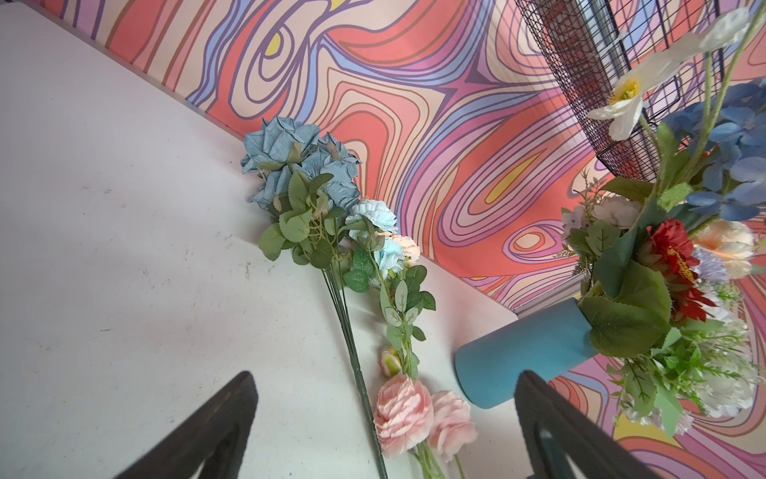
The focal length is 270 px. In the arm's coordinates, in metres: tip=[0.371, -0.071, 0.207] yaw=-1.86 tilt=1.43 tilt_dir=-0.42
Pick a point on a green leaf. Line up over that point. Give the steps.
Green leaf: pixel (628, 328)
Going straight down, the gripper lands: below the image
Error right in the image ≈ 0.328 m
Error up in the image ≈ 0.138 m
Image right, in the arm's axes = (cos(yaw), sin(yaw)) = (cos(-1.86), sin(-1.86)) = (-0.285, -0.958)
Image up, in the arm's axes = (-sin(yaw), cos(yaw)) = (0.958, -0.285)
Move = error right × image right + error up × image up = 0.328 × (-0.285, -0.958) + 0.138 × (0.958, -0.285) = (0.039, -0.354) m
Target = tip + move = (0.371, -0.071) + (0.039, -0.354) = (0.410, -0.425) m
Distance to move = √(0.039² + (-0.354)²) = 0.356 m
Already lined up (within 0.02 m)? 0.356 ≥ 0.02, so no
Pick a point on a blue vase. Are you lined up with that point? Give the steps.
Blue vase: pixel (543, 343)
Going straight down, the gripper lands: below the image
Error right in the image ≈ 0.335 m
Error up in the image ≈ 0.167 m
Image right, in the arm's axes = (cos(yaw), sin(yaw)) = (cos(-1.86), sin(-1.86)) = (-0.285, -0.958)
Image up, in the arm's axes = (-sin(yaw), cos(yaw)) = (0.958, -0.285)
Move = error right × image right + error up × image up = 0.335 × (-0.285, -0.958) + 0.167 × (0.958, -0.285) = (0.065, -0.369) m
Target = tip + move = (0.371, -0.071) + (0.065, -0.369) = (0.436, -0.440) m
Distance to move = √(0.065² + (-0.369)²) = 0.375 m
Lined up (within 0.02 m)? 0.375 ≥ 0.02, so no
